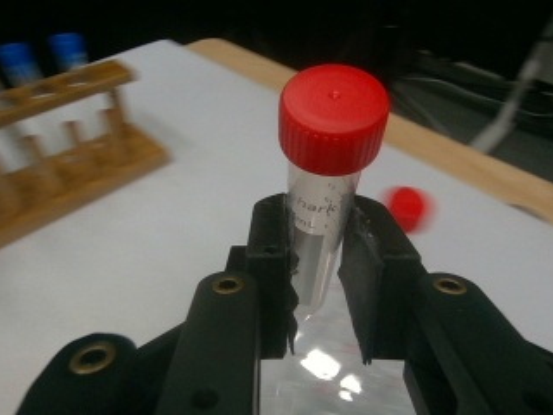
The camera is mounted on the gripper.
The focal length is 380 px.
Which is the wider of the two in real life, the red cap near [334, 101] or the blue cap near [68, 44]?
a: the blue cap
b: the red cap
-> a
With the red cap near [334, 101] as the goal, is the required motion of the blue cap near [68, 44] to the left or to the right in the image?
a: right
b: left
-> a
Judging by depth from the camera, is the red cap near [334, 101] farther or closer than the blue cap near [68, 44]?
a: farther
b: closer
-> b
